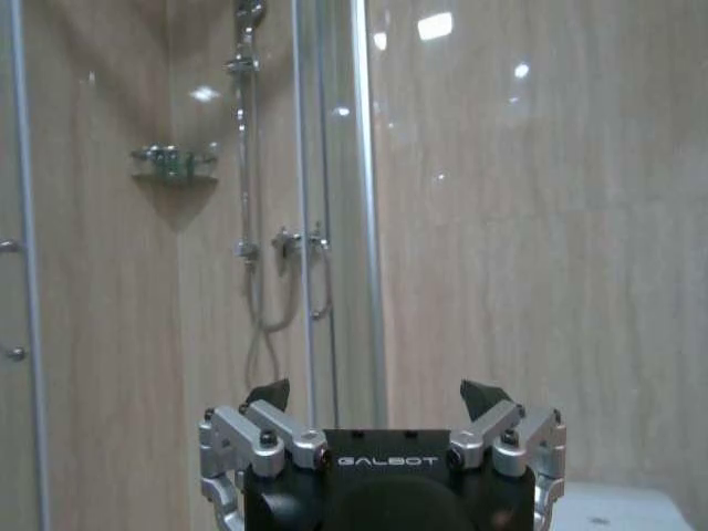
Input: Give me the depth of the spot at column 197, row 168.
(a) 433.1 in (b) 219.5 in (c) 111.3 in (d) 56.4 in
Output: d
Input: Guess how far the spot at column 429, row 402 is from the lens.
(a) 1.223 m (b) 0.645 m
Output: a
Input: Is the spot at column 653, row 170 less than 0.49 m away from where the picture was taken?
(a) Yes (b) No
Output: b
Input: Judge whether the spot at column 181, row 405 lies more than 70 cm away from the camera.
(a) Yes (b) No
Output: a
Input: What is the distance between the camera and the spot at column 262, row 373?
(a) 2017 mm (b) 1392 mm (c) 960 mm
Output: b
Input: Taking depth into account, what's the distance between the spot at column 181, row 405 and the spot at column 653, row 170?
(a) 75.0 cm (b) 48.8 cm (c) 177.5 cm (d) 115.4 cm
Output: c
